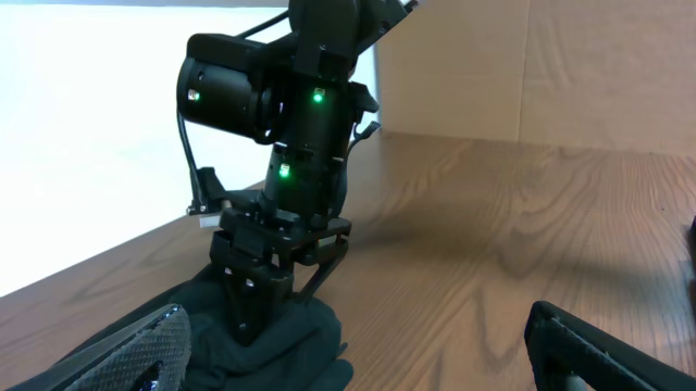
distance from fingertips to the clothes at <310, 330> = 23.4 cm
